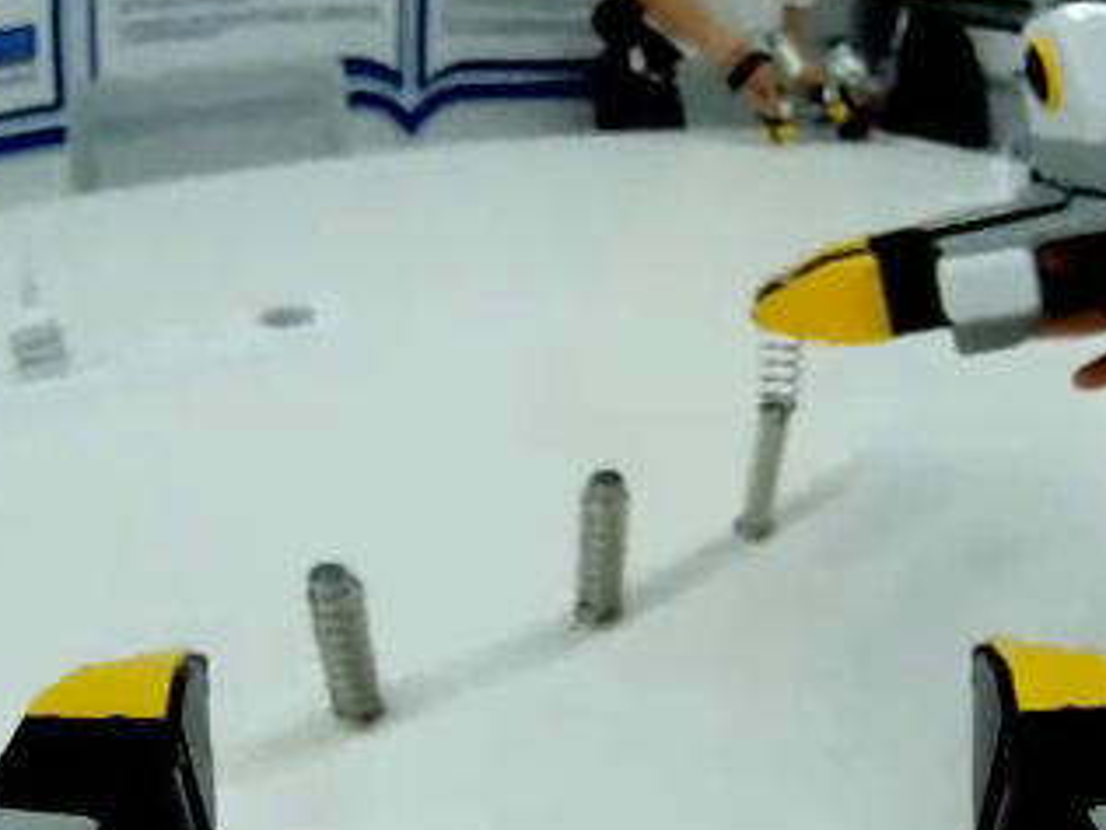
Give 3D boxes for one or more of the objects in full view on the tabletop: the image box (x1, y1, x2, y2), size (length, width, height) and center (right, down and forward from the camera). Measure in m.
metal spring: [308, 564, 385, 725], [0.015, 0.008, 0.058], [-0.057, 0.069, 0.198] m

